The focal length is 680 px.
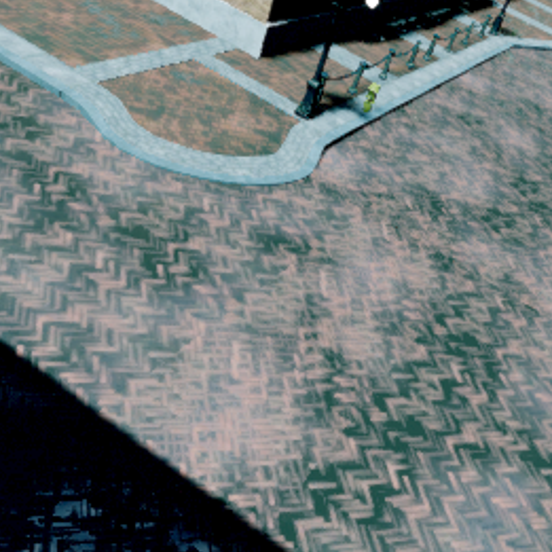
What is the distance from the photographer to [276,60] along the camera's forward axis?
1789 centimetres

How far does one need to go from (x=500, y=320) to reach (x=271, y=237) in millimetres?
4317

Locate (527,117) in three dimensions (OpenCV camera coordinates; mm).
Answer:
(8075, -5083, 20860)

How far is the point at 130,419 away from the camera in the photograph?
26.7 feet

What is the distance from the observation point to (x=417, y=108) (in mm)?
18570

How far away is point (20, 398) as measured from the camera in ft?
26.3

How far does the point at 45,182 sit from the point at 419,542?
7.83 m

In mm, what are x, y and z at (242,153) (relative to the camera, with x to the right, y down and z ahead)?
(-622, -2467, 13756)

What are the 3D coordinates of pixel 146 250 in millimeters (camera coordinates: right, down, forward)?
(-1915, -391, 10619)

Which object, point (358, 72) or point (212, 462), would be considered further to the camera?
point (358, 72)

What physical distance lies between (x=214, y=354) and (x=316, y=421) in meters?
1.66

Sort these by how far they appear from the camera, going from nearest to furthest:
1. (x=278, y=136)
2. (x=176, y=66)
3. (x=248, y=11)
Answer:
(x=278, y=136) < (x=176, y=66) < (x=248, y=11)

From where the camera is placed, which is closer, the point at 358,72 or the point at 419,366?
the point at 419,366

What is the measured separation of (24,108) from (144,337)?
5.92m

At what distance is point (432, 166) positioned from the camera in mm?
15942

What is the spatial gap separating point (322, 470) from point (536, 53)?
24949 millimetres

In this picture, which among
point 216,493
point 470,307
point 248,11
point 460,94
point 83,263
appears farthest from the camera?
point 460,94

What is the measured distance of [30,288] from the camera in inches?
369

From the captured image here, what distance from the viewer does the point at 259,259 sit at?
11.2m

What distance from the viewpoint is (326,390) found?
9.32m

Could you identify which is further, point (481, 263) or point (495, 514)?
point (481, 263)

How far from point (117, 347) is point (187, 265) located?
6.83ft

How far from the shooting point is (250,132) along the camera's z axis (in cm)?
1447
